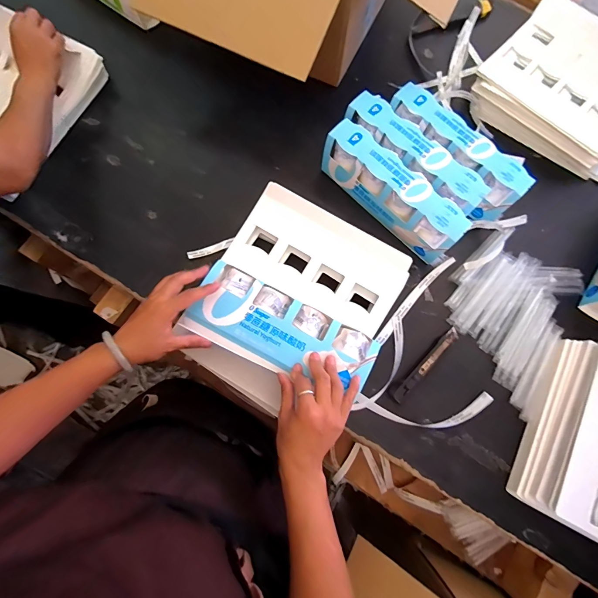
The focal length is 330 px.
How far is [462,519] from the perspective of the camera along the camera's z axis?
24.00 inches

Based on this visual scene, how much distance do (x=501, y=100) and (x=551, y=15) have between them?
0.765ft

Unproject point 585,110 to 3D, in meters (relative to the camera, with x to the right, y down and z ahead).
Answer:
(0.536, -0.352, 0.617)

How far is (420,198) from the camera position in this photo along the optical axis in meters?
0.519

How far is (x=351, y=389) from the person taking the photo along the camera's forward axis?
17.51 inches

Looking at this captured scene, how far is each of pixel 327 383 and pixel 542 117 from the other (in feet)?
2.072

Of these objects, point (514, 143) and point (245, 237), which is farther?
point (514, 143)

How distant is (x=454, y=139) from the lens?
546 mm

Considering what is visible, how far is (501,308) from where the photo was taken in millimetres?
566

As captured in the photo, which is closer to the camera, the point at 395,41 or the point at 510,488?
the point at 510,488

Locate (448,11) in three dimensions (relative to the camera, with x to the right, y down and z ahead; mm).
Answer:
(232, -447, 511)

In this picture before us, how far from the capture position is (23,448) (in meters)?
0.366

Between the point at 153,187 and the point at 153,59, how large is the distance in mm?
301

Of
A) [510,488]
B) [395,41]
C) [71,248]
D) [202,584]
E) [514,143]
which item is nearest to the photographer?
[202,584]

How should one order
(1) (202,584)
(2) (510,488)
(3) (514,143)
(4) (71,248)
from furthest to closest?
1. (3) (514,143)
2. (4) (71,248)
3. (2) (510,488)
4. (1) (202,584)

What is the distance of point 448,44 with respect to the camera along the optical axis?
0.703 m

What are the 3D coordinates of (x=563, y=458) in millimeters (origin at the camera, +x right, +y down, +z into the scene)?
(385, 233, 479)

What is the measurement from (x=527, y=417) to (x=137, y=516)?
0.566 meters

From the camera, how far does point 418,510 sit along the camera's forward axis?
620 mm

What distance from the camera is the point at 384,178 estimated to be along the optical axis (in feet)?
1.732

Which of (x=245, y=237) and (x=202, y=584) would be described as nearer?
(x=202, y=584)

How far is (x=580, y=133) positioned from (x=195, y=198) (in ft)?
2.332

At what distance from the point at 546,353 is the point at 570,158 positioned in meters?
0.372
